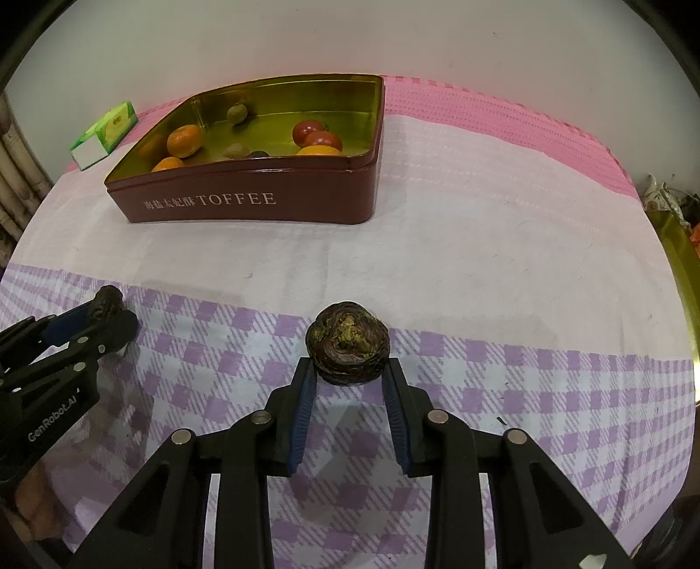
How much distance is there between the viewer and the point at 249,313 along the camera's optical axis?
5.69 inches

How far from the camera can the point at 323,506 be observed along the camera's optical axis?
9.8 cm

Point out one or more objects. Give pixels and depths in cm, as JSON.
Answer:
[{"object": "checked cloth", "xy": [525, 371], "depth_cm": 12.5}]

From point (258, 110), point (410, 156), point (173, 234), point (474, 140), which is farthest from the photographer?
point (258, 110)

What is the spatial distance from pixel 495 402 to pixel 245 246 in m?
0.176

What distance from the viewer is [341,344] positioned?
11.2cm

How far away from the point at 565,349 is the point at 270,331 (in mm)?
180

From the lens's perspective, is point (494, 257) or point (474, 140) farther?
point (474, 140)

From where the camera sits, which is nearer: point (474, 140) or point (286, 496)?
point (286, 496)

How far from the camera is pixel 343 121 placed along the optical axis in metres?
0.243

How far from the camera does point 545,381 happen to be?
12.2cm

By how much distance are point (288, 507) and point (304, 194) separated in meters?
0.170

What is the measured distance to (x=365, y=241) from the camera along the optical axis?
166 mm

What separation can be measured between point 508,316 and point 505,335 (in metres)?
0.013

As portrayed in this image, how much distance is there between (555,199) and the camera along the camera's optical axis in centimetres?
19.4

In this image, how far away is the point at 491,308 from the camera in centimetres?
14.4

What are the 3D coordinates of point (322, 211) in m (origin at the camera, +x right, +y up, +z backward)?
(-0.016, 0.054, -0.164)

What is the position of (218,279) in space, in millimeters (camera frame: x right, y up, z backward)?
(-81, 11, -155)
